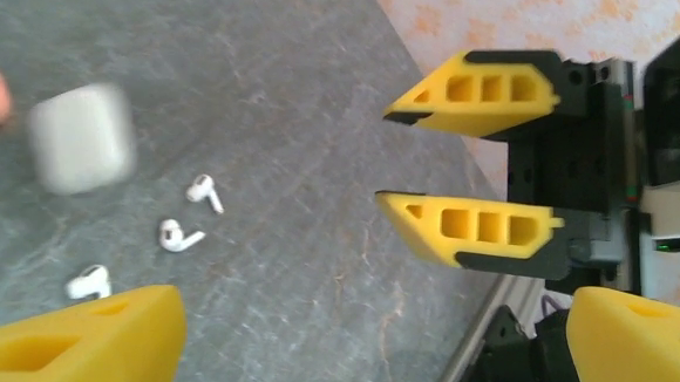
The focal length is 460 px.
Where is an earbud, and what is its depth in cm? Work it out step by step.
Pixel: (172, 240)
Edges: (159, 230), (193, 244)
Apparent span = sqrt((193 - 159)^2 + (244 - 230)^2) = 37 px
True span ≈ 2.5 cm
Distance = focal length * true span / apparent span = 460 * 2.5 / 37 = 31.1 cm
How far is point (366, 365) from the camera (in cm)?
40.1
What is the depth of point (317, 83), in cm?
53.6
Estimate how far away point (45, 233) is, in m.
0.277
